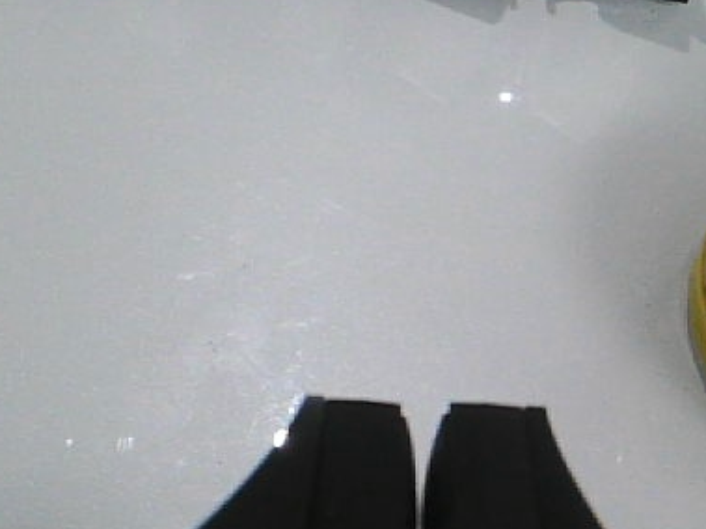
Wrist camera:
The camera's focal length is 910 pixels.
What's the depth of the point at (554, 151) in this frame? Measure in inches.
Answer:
From where the picture was taken, the point at (554, 151) is about 18.8in away.
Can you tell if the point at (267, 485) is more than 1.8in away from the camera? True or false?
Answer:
true
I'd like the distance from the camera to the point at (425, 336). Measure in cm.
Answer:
The point at (425, 336) lies at roughly 38.7cm from the camera.
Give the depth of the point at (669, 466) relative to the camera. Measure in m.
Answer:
In this image, the depth of the point at (669, 466) is roughly 0.352m.
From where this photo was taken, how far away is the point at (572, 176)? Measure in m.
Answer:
Along the camera's viewing axis, the point at (572, 176) is 0.464m out.
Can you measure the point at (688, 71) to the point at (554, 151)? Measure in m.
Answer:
As the crow flies, the point at (688, 71) to the point at (554, 151) is 0.125m.
